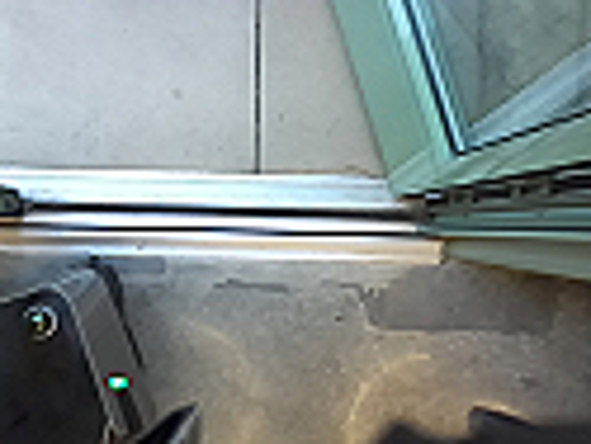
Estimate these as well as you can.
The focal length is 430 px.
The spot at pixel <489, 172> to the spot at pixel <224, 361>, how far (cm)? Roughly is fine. Roughly 69 centimetres.
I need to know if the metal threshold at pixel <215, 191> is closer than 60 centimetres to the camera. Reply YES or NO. NO
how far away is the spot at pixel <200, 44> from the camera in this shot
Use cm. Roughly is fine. 101 centimetres from the camera.
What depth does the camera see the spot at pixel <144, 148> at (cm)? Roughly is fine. Approximately 99 centimetres.
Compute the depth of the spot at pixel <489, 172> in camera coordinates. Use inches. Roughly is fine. The camera is 28 inches from the spot at pixel <489, 172>.
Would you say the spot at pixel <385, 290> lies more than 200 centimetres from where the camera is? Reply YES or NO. NO
